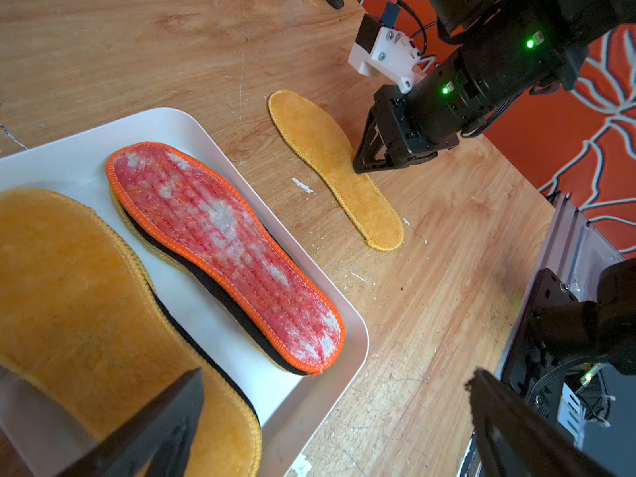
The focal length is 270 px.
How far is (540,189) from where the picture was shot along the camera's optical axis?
1.686 ft

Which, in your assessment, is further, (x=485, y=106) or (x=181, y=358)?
(x=485, y=106)

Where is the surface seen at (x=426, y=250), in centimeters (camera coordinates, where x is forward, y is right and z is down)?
(32.6, 13.5, 1.4)

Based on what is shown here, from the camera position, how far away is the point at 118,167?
220mm

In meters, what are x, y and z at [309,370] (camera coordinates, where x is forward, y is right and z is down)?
(0.210, -0.006, 0.096)

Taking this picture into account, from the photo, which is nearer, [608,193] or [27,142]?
[27,142]

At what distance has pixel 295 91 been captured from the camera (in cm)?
35.6

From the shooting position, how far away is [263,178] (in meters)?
0.290

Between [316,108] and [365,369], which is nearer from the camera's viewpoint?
[365,369]

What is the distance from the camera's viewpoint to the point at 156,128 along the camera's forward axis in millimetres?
241

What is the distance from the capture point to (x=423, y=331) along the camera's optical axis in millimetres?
284

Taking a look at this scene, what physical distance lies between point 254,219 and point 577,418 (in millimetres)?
427

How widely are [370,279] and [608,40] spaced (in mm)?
478

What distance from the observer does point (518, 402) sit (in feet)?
0.242

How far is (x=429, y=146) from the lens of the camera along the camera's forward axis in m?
0.253

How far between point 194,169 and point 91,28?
210 mm

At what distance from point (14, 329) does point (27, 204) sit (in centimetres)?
7.6

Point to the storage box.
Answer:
(70, 136)
